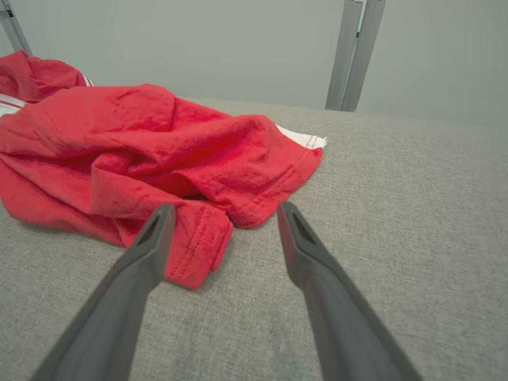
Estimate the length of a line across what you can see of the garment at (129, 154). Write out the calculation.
Real size ≈ 13.9 cm
Edges: (99, 238), (155, 85)
Apparent size = √((155 − 99)² + (238 − 85)²) = 163 px
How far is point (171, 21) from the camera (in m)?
0.65
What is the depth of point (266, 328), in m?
0.14
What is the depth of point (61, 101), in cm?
21.2
